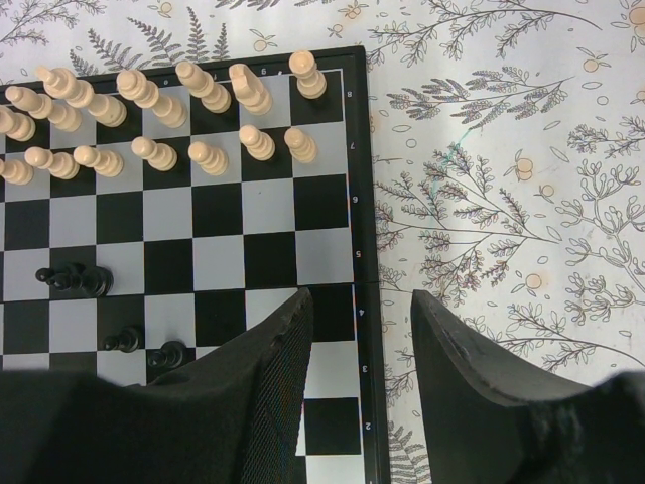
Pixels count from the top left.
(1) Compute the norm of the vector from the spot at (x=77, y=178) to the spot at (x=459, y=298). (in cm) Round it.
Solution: 25 centimetres.
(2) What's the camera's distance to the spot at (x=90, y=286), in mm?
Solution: 269 millimetres.
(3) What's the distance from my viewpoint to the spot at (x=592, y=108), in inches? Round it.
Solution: 10 inches.
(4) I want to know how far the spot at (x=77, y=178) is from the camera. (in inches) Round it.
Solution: 11 inches.
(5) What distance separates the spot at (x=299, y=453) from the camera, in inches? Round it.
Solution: 10 inches.
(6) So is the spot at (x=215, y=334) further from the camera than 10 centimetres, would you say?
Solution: Yes.
